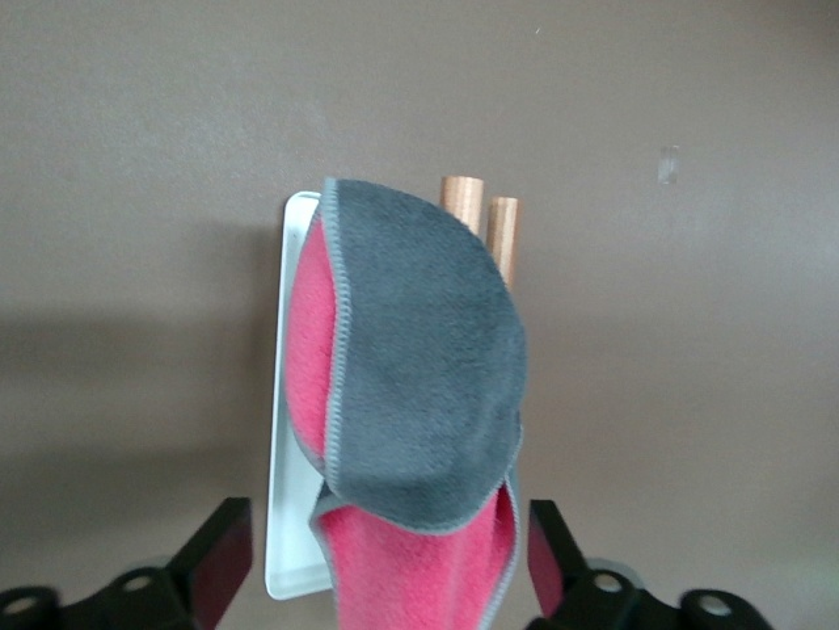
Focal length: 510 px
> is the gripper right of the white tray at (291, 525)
yes
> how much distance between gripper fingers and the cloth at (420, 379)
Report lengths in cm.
From the end effector fingertips to the cloth at (420, 379) it is 4.5 cm.
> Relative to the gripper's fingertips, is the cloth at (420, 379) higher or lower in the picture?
In the picture, the cloth at (420, 379) appears higher than the gripper's fingertips.
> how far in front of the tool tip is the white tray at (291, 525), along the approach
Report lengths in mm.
The approach depth from the fingertips to the white tray at (291, 525) is about 130 mm.
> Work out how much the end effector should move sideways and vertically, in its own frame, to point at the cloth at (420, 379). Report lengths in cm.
Aligning the claw with the cloth at (420, 379) in the gripper frame takes 0.9 cm right and 4.0 cm up.
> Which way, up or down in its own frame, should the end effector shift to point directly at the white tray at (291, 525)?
To aim directly at the white tray at (291, 525), the end effector must shift, in its own frame, down.
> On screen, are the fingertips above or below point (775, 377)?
The fingertips appear below point (775, 377) in the image.
